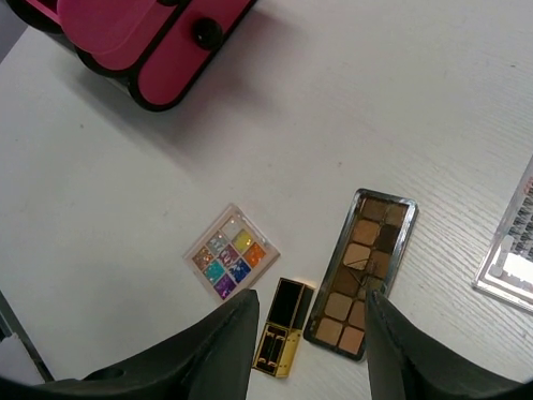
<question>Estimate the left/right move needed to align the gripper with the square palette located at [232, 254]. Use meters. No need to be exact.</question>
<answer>Something like 0.08 meters left.</answer>
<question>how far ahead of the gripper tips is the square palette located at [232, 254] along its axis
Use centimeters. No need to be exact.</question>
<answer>About 16 centimeters along the axis.</answer>
